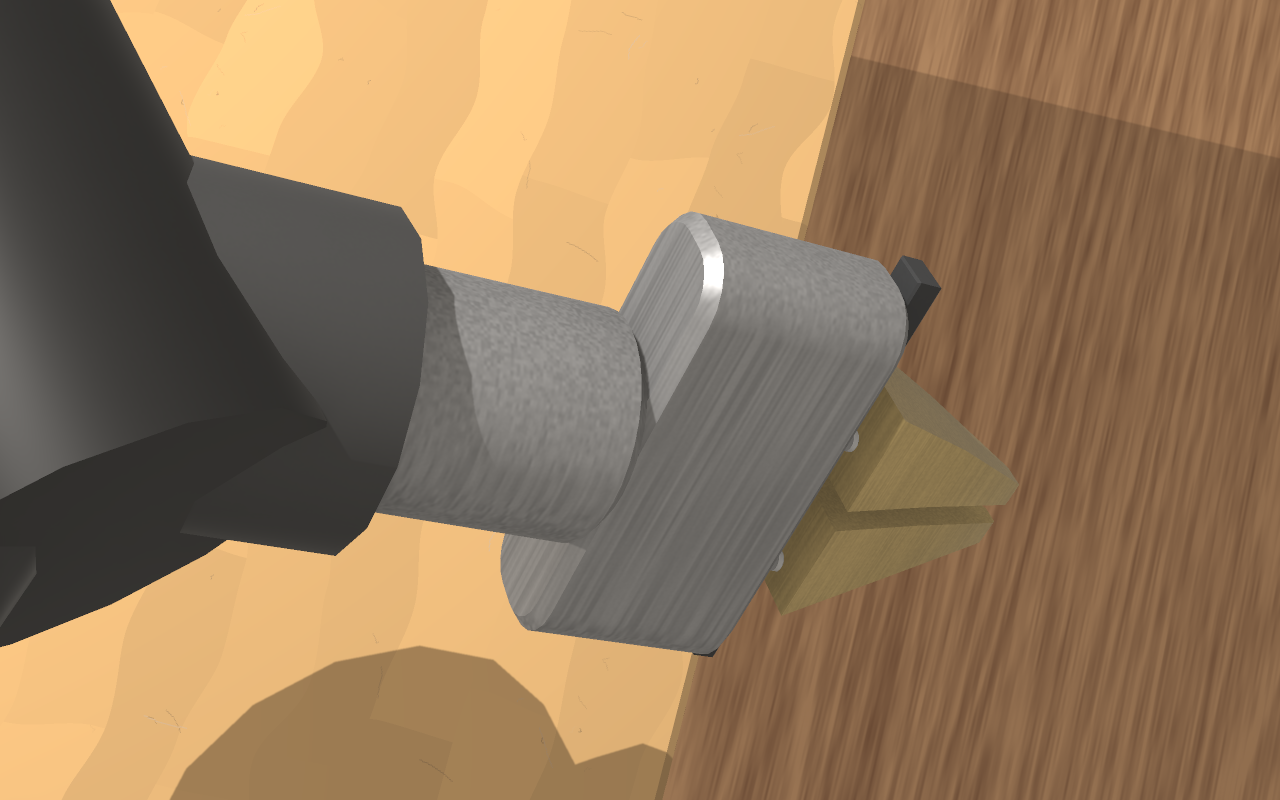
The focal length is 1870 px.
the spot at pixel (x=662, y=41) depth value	21.7 inches
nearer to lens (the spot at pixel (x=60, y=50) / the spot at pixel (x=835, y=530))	the spot at pixel (x=60, y=50)
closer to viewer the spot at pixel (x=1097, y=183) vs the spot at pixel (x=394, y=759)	the spot at pixel (x=394, y=759)
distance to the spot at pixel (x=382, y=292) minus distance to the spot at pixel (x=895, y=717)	-41.2 inches
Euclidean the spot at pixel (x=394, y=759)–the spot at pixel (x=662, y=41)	8.7 inches
